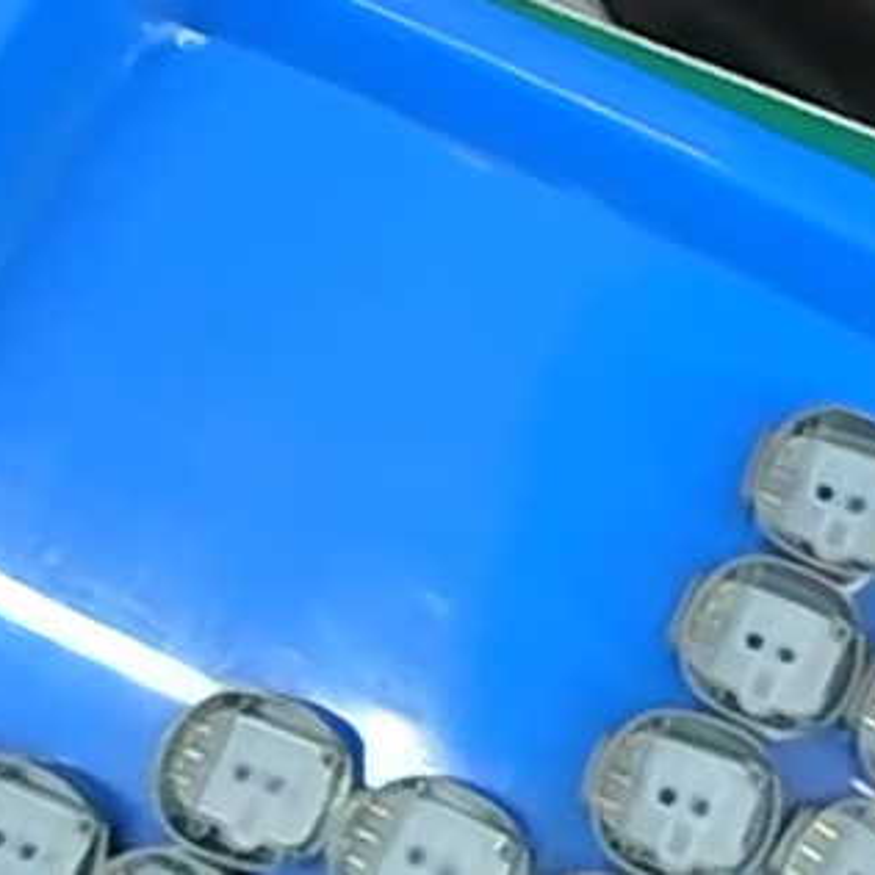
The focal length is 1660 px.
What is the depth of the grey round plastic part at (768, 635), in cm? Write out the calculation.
Edges: (681, 602), (853, 689)
True size ≈ 2.9 cm
Size in the image = √((853 - 681)² + (689 - 602)²) = 193 px
Depth = focal length × true size / size in the image = 1660 × 2.9 / 193 = 24.9 cm
